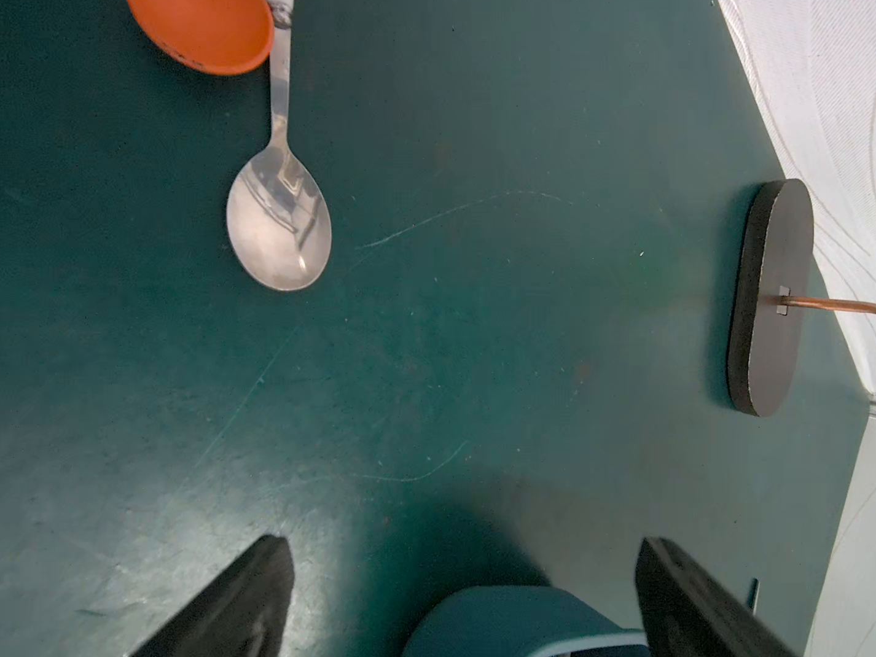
side shift to align with the orange bowl near column 200, row 17 - left: 8.6 cm
the steel spoon near column 280, row 228 sideways correction - left: 6.5 cm
forward gripper travel left to the orange bowl near column 200, row 17 - 10.0 cm
